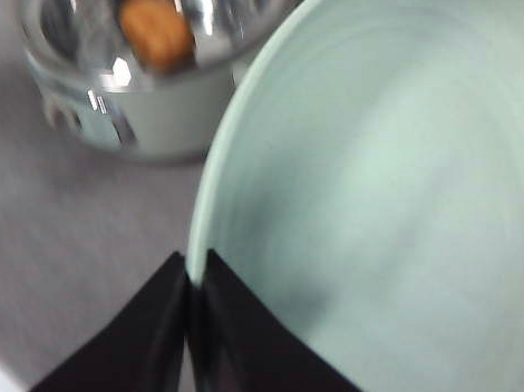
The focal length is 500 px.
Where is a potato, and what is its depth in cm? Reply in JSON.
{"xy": [156, 31], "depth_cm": 44.1}
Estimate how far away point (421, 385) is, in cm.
16.7
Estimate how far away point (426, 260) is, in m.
0.175
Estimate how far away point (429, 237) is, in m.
0.176
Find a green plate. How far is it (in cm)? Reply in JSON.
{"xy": [384, 205], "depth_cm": 17.1}
